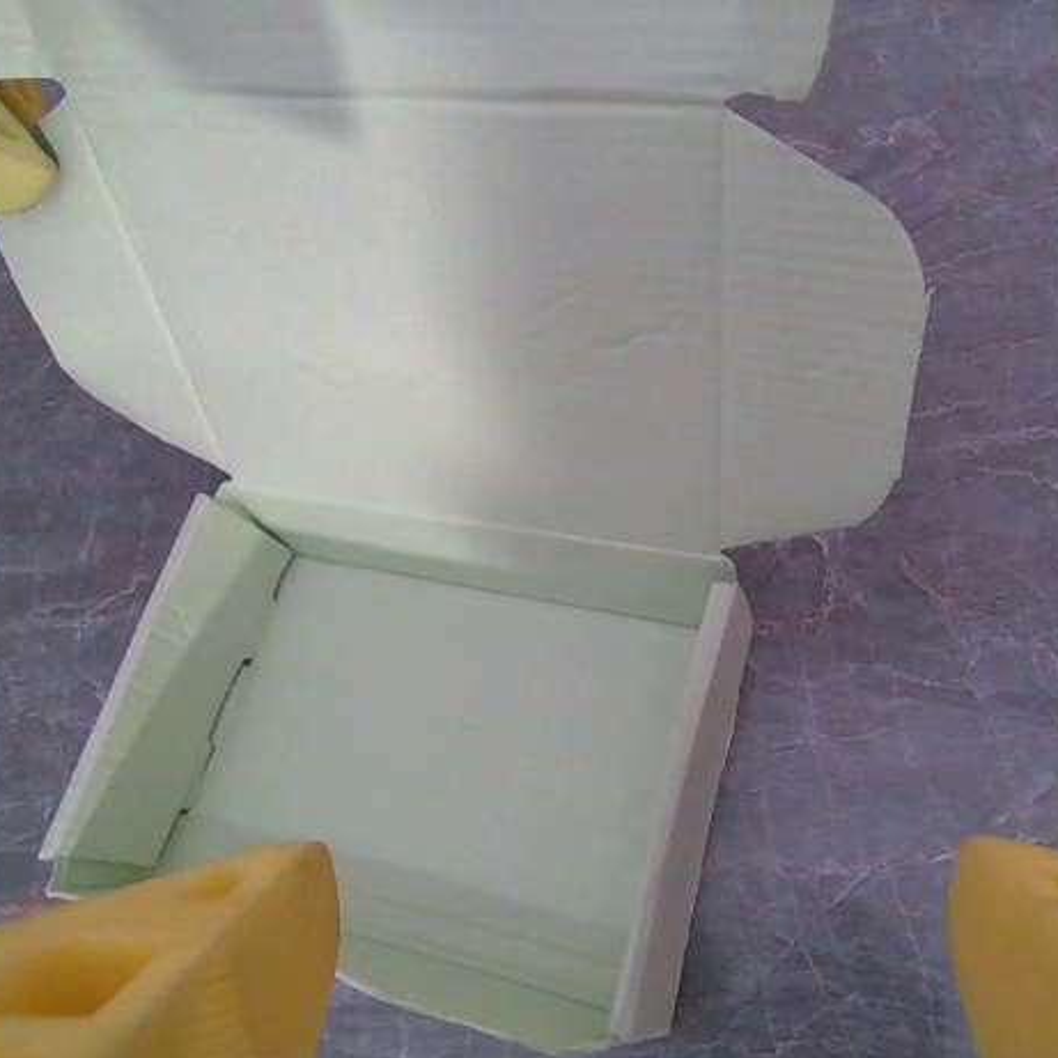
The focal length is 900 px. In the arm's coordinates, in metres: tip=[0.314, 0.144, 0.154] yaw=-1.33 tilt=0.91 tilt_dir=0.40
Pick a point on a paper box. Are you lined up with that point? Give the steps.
Paper box: at (519, 333)
Going straight down, the gripper lands at: (751, 929)
Gap right in the picture ≈ -0.036 m
Gap up in the picture ≈ 0.114 m
Picture right, in the arm's axes = (cos(yaw), sin(yaw)) = (cos(-1.33), sin(-1.33)) = (0.238, -0.971)
Picture up, in the arm's axes = (-sin(yaw), cos(yaw)) = (0.971, 0.238)
Move = gap right * picture right + gap up * picture up = -0.036 * (0.238, -0.971) + 0.114 * (0.971, 0.238) = (0.102, 0.062) m
Target = tip + move = (0.314, 0.144) + (0.102, 0.062) = (0.416, 0.206) m
Distance to move = sqrt(0.102^2 + 0.062^2) = 0.119 m
Lined up (within 0.02 m)? 0.119 >= 0.02, so no
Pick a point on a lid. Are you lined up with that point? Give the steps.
Lid: at (423, 258)
Going straight down, the gripper lands at: (751, 929)
Gap right in the picture ≈ -0.053 m
Gap up in the picture ≈ 0.125 m
Picture right, in the arm's axes = (cos(yaw), sin(yaw)) = (cos(-1.33), sin(-1.33)) = (0.238, -0.971)
Picture up, in the arm's axes = (-sin(yaw), cos(yaw)) = (0.971, 0.238)
Move = gap right * picture right + gap up * picture up = -0.053 * (0.238, -0.971) + 0.125 * (0.971, 0.238) = (0.109, 0.081) m
Target = tip + move = (0.314, 0.144) + (0.109, 0.081) = (0.423, 0.225) m
Distance to move = sqrt(0.109^2 + 0.081^2) = 0.136 m
Lined up (within 0.02 m)? 0.136 >= 0.02, so no
